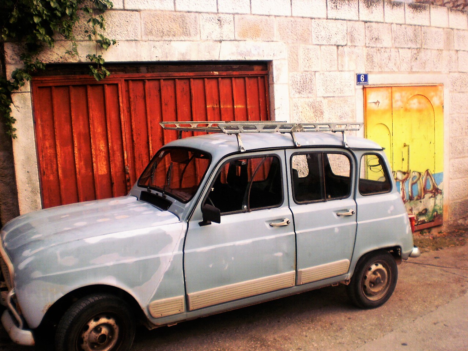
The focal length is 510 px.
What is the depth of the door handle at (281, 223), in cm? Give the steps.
Endpoints: (270, 226), (289, 220)
True size ≈ 15.4 cm
Size in pixels = √((289 − 270)² + (226 − 220)²) = 20 px
Distance from the camera = focal length × true size ÷ size in pixels = 510 × 15.4 ÷ 20 = 392.7 cm
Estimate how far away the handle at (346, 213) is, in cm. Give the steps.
Endpoints: (336, 215), (354, 211)
True size ≈ 15.2 cm
Size in pixels = √((354 − 336)² + (215 − 211)²) = 18 px
Distance from the camera = focal length × true size ÷ size in pixels = 510 × 15.2 ÷ 18 = 430.7 cm
